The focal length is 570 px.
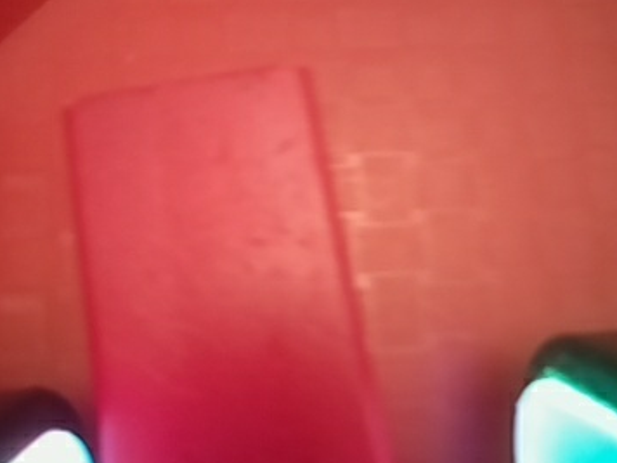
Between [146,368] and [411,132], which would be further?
[411,132]

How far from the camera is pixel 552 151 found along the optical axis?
80mm

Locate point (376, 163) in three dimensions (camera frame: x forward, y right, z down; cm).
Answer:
(7.9, 0.9, -0.9)

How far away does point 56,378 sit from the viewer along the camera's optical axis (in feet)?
0.236

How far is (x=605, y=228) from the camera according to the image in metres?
0.079

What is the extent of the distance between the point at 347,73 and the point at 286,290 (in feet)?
0.118

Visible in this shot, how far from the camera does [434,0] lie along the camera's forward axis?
0.084m

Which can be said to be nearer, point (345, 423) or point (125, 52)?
point (345, 423)

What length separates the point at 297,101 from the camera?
0.210ft

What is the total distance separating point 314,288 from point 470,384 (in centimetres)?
2.8

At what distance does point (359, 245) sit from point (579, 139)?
3.6 centimetres

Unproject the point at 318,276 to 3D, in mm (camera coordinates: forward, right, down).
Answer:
(61, 1, 5)

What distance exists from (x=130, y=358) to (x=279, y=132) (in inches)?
1.13

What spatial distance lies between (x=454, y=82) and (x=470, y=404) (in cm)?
4.5

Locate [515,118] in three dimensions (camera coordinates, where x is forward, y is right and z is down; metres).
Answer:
(0.081, 0.030, -0.016)

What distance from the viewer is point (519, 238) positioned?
7.8cm

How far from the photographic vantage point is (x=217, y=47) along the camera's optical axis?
8.1cm

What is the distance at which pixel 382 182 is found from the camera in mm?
78

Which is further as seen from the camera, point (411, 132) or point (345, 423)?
point (411, 132)

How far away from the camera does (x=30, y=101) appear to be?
7.8cm
